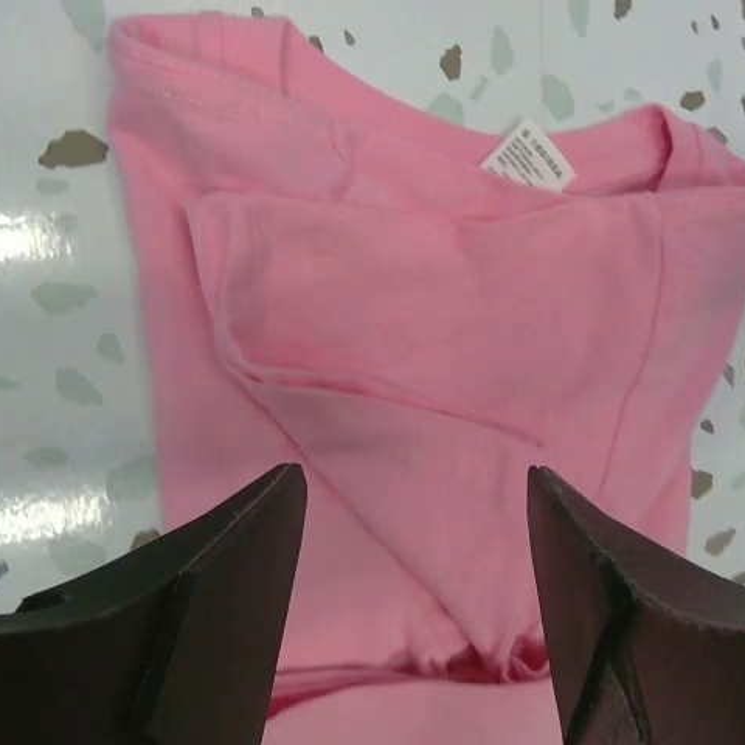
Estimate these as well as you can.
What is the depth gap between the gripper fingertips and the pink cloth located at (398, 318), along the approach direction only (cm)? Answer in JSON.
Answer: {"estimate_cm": 8.9}
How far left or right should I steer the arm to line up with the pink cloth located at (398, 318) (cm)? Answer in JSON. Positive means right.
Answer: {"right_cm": -1.0}
